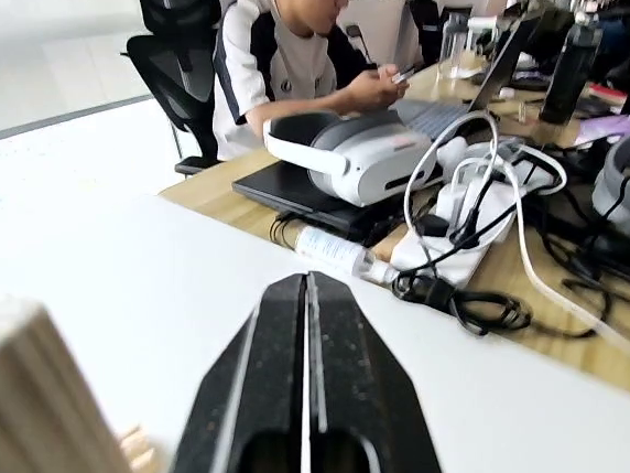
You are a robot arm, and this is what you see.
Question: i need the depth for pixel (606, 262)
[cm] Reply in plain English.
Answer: Relative to the camera, pixel (606, 262) sits at a depth of 42.3 cm.

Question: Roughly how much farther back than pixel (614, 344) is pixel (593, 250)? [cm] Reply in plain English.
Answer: From the camera, pixel (593, 250) is more distant than pixel (614, 344) by 11.2 cm.

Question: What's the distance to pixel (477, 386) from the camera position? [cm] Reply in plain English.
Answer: From the lens, pixel (477, 386) is about 28.4 cm away.

